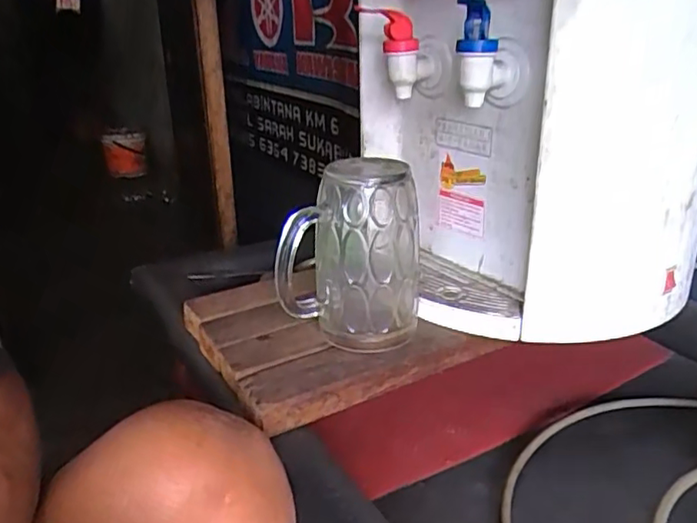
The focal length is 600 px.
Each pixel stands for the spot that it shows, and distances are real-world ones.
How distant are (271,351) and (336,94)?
0.70 meters

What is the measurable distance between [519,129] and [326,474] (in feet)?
0.89

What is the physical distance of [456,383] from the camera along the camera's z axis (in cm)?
45.6

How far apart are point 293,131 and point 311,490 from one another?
3.266 feet

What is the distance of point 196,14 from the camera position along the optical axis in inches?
44.98

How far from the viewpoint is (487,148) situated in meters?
0.46

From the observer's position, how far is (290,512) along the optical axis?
0.33m

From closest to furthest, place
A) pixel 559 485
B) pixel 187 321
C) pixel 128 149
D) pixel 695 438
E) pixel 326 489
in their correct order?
pixel 326 489 → pixel 559 485 → pixel 695 438 → pixel 187 321 → pixel 128 149

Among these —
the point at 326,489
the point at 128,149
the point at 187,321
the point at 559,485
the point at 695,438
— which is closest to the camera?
the point at 326,489

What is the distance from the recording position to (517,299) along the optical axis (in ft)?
1.52

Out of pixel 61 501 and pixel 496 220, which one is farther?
pixel 496 220

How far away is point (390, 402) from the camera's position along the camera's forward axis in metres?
0.44

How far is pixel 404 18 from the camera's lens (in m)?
0.44

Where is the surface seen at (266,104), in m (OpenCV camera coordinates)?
(-0.188, -0.357, 1.368)

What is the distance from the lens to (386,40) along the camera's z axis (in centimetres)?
46.2

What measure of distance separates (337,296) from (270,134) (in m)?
1.00

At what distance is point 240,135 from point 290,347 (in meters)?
1.18

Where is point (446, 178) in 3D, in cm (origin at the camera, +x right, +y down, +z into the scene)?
(8.3, -7.1, 50.7)

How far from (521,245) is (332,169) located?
6.11 inches

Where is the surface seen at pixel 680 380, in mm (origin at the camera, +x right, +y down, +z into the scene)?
(276, 99, 496)

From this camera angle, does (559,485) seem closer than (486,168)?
Yes

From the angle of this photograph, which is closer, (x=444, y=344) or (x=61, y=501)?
(x=61, y=501)

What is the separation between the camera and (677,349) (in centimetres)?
52.6
